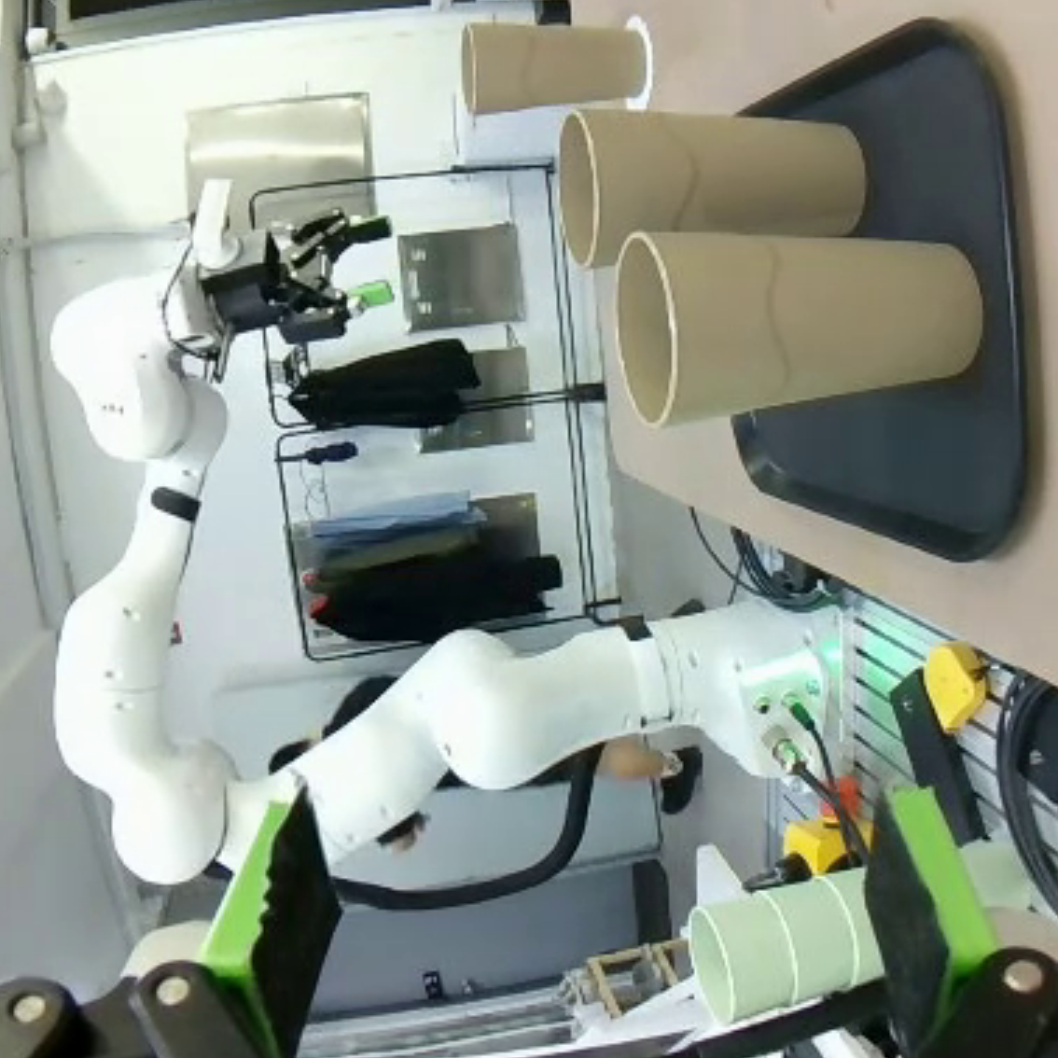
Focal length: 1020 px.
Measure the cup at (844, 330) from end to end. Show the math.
Real span ≈ 17.2 cm
Opposite edges: (619, 330), (981, 330)
Apparent span = 981 − 619 = 362 px
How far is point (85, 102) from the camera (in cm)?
388.9
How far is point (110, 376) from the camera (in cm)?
83.4
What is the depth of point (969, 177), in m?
0.429
